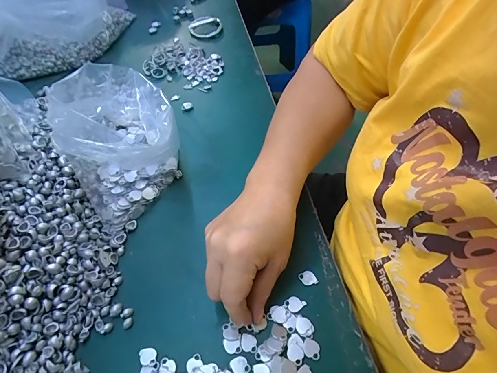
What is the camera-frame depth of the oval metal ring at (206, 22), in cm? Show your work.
Opposite edges: (188, 29), (222, 25)
Actual size across the line of sight ~ 6.1 cm
Size in the image = sqrt((222 - 188)**2 + (29 - 25)**2) = 34 px
Focal length ~ 310 px
Depth = focal length * actual size / size in the image = 310 * 6.1 / 34 = 55.6 cm
